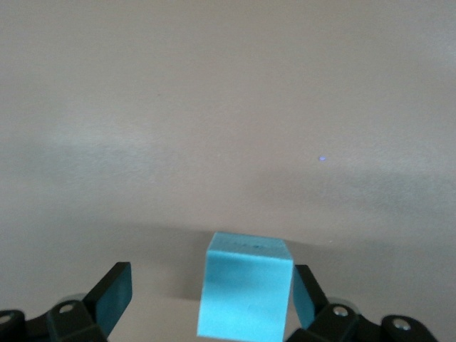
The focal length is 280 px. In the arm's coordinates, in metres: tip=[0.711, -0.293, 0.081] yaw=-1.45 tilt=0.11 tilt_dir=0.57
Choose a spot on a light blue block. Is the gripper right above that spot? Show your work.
Light blue block: at (249, 268)
Where the gripper would land: (217, 264)
Offset right in the picture ≈ 0.023 m
Offset up in the picture ≈ -0.004 m
Picture right, in the arm's axes = (cos(yaw), sin(yaw)) = (cos(-1.45), sin(-1.45)) = (0.121, -0.993)
Picture up, in the arm's axes = (-sin(yaw), cos(yaw)) = (0.993, 0.121)
Move = offset right · picture right + offset up · picture up = 0.023 · (0.121, -0.993) + (-0.004) · (0.993, 0.121) = (-0.001, -0.023) m
Target = tip + move = (0.711, -0.293) + (-0.001, -0.023) = (0.710, -0.316) m
Distance to move = √((-0.001)² + (-0.023)²) = 0.023 m
Lined up (within 0.02 m)? 0.023 ≥ 0.02, so no
